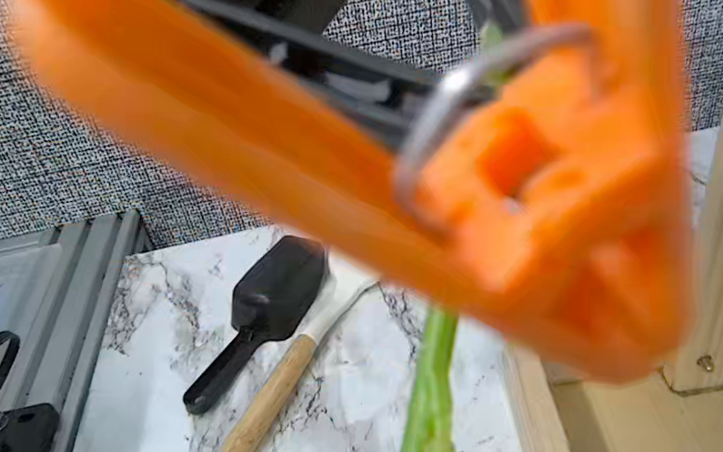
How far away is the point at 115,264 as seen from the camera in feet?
1.813

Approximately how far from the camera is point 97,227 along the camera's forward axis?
607 millimetres

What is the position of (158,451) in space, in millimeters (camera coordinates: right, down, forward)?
(-128, 134, 395)

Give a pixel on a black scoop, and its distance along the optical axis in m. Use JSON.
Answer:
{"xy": [271, 312], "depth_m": 0.442}

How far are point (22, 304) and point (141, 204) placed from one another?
0.138 m

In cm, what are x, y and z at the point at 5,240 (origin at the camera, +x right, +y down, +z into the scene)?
(-34.9, 1.4, 62.0)

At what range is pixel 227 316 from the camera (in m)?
0.481

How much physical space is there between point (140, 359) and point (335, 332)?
0.146 meters

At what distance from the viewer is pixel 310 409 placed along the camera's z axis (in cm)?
39.8

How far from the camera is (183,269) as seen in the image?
1.763ft

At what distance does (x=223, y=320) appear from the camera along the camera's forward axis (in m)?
0.477

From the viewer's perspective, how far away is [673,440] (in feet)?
1.092

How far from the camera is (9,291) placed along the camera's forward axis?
0.554m
